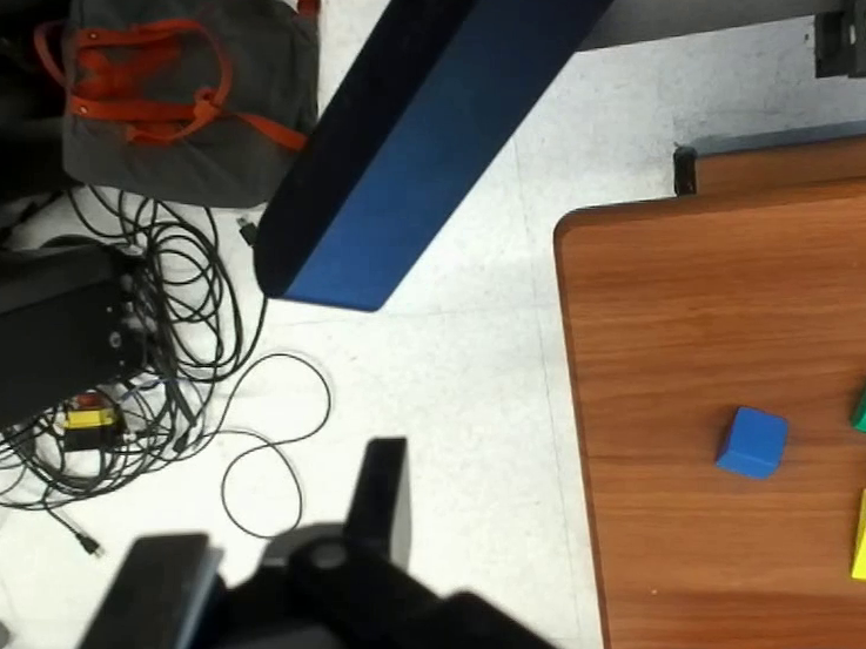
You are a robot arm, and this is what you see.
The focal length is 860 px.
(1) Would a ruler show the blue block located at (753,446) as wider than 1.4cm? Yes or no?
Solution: yes
